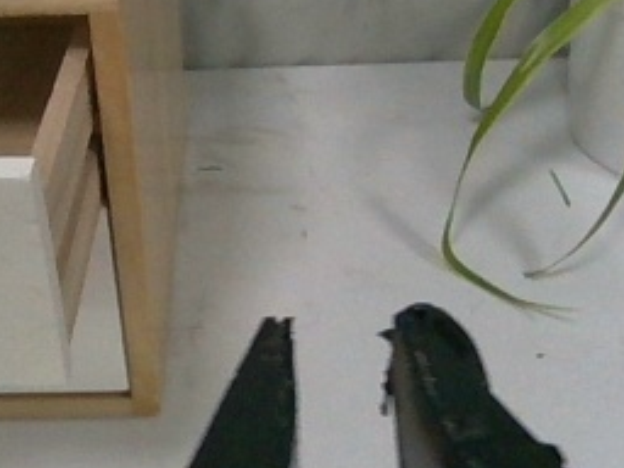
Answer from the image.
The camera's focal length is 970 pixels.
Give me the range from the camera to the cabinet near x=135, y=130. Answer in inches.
The camera is 13.5 inches from the cabinet near x=135, y=130.
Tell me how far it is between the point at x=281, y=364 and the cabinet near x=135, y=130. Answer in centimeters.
Estimated: 26.3 centimeters.
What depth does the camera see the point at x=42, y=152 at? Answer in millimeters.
The camera is 263 millimeters from the point at x=42, y=152.
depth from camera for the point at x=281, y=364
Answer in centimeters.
That's 9.2 centimeters.
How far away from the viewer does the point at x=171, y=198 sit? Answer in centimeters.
Maybe 49.3 centimeters.
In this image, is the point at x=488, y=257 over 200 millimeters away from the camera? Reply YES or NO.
YES
